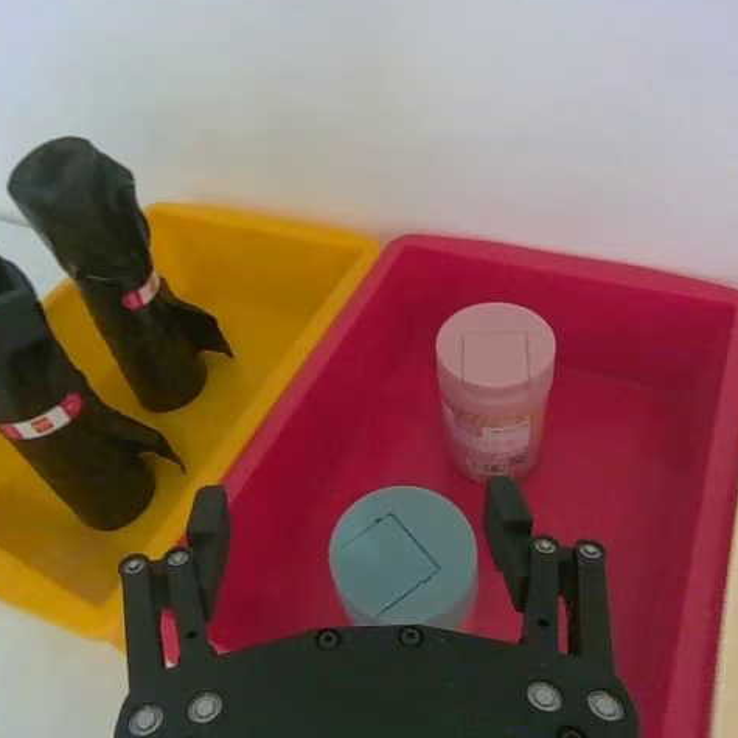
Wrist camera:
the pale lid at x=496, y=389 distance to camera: 24.6 cm
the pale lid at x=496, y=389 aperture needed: 4.8 cm
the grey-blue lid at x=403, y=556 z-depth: 20.0 cm
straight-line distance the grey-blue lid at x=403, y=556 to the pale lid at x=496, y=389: 8.2 cm
